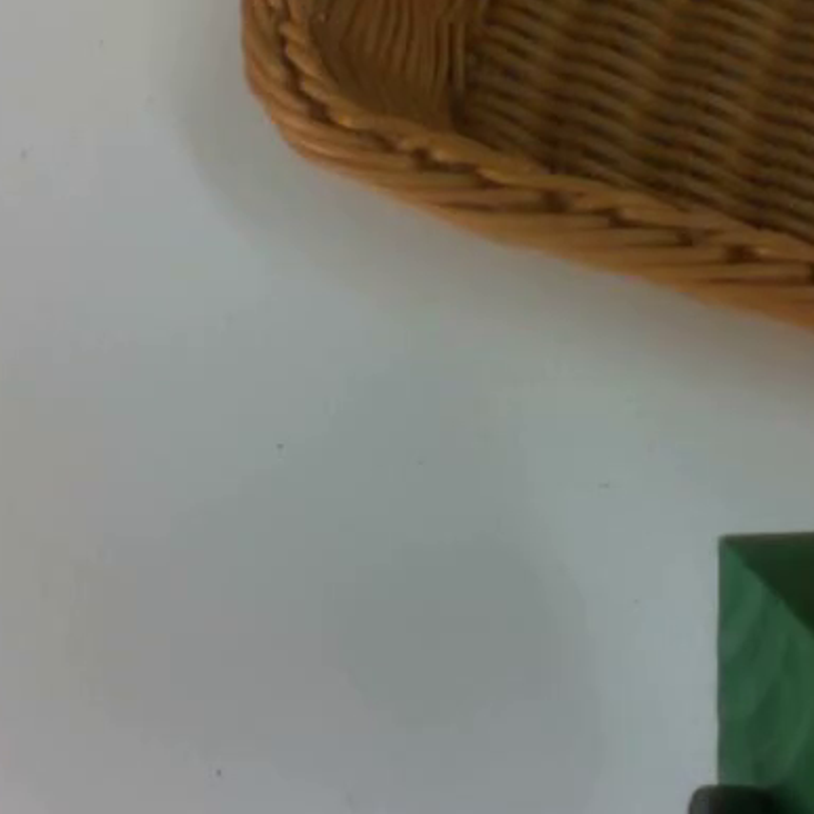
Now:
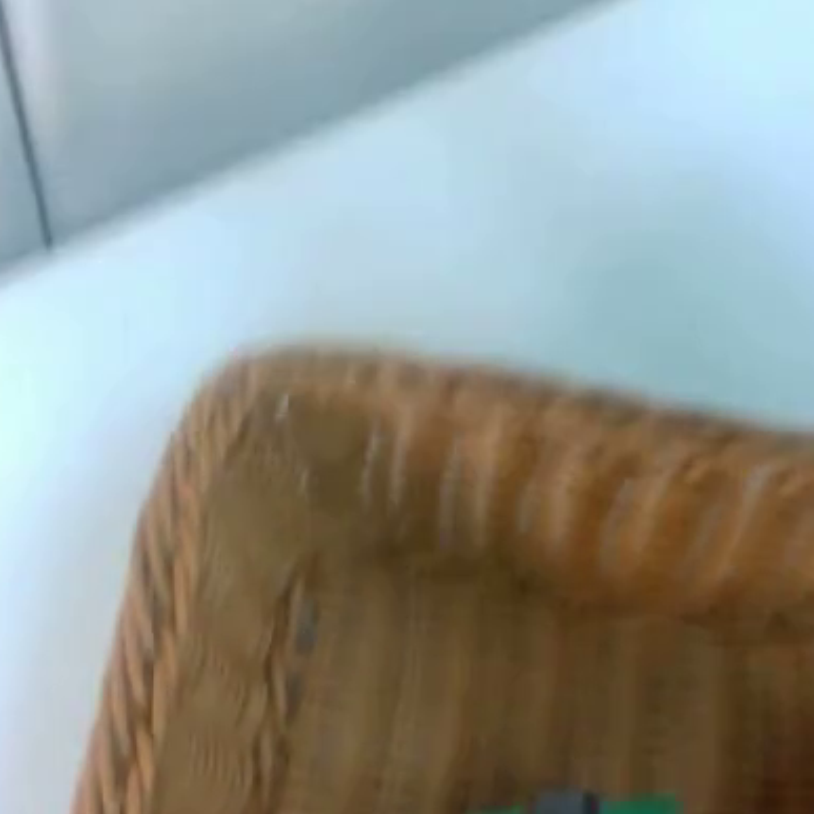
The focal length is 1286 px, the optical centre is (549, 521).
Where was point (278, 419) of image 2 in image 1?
out of view
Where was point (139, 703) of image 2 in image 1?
out of view
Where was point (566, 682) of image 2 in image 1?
out of view
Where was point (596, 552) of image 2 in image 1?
out of view
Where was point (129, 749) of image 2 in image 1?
out of view
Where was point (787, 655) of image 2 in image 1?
out of view
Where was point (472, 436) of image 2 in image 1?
out of view
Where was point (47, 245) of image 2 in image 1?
out of view
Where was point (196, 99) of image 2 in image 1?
out of view
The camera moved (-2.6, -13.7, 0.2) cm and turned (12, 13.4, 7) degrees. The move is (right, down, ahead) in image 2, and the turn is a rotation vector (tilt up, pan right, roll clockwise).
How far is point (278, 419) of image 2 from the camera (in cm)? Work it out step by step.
In image 1: out of view, so can't triangulate
Depth ~ 31.1 cm
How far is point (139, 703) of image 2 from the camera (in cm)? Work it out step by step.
In image 1: out of view, so can't triangulate
Depth ~ 27.2 cm
